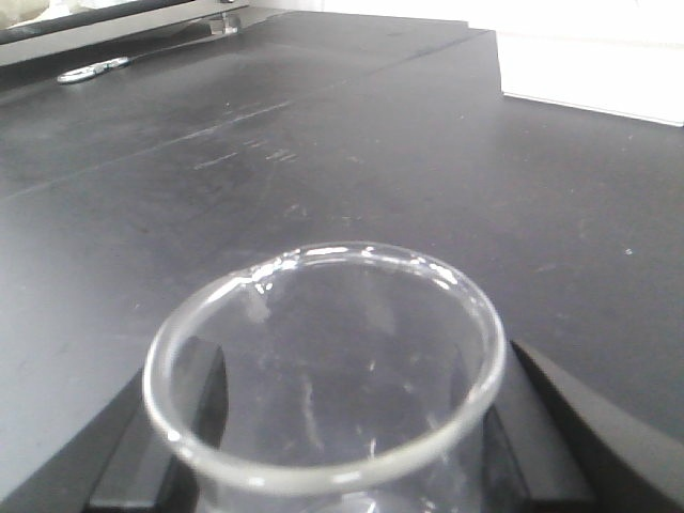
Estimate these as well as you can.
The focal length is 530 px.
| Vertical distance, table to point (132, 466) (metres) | 0.079 |
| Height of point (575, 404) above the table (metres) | 0.073 |
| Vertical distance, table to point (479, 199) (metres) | 0.000 |
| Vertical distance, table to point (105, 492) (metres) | 0.081 |
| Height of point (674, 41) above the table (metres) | 0.060 |
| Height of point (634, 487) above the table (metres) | 0.079 |
